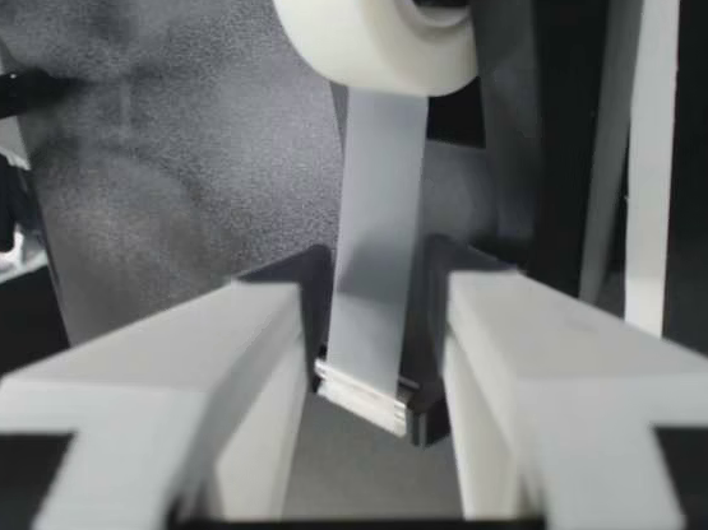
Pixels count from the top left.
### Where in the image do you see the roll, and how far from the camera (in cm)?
(366, 21), 13.0 cm

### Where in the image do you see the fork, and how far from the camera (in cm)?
I'd need a view that shows the fork, and this one doesn't.

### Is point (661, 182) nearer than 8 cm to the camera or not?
no

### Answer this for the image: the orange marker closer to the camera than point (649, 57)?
I can't spot any orange marker.

